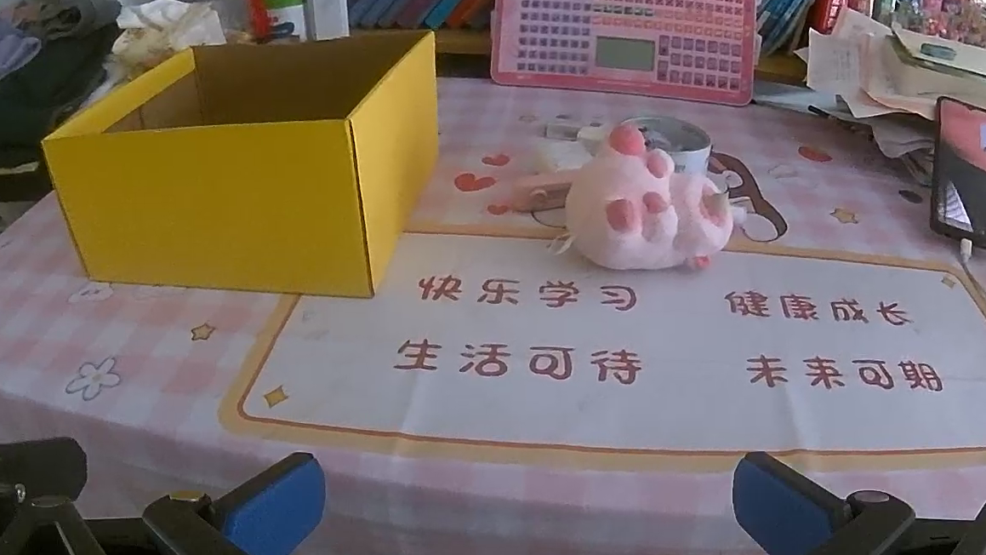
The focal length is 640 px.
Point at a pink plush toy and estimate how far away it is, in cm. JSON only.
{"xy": [634, 214], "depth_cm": 37.5}
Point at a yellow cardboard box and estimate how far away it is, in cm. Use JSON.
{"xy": [275, 168], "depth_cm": 34.2}
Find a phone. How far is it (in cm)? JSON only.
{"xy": [970, 180], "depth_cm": 47.7}
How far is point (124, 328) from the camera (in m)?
0.366
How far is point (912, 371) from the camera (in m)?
0.351
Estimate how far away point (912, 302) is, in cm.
41.0
